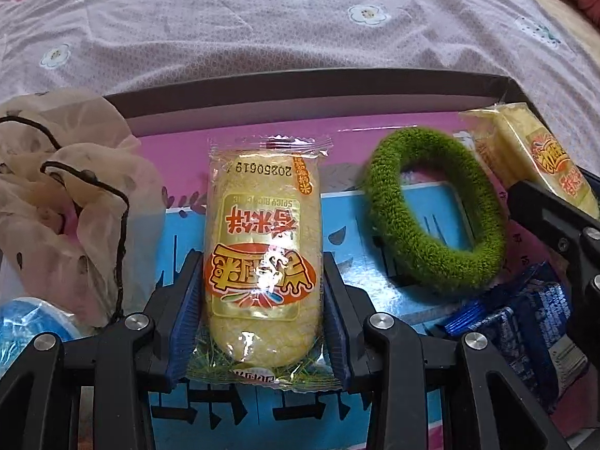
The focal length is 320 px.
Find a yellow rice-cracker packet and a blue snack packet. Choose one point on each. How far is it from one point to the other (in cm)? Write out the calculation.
Yellow rice-cracker packet: at (263, 226), depth ≈ 10.3 cm
Blue snack packet: at (522, 315), depth ≈ 8.6 cm
Offset across the image ≈ 11.0 cm
Depth offset = 10.3 − 8.6 = 1.7 cm
Straight-line distance = √(offset across the image² + depth offset²) = √(11.0² + 1.7²) = 11.1 cm
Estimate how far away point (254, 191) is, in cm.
11.0
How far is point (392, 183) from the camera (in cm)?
12.9
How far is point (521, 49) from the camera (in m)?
0.211
